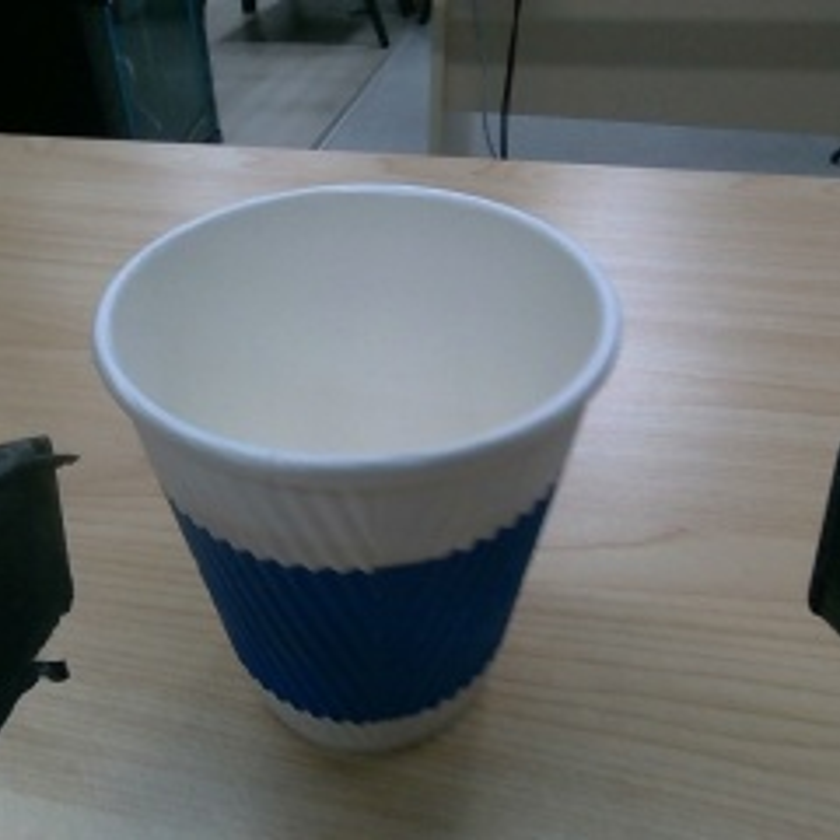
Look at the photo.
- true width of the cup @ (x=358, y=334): 7.0cm.
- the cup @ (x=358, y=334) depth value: 15.6cm.
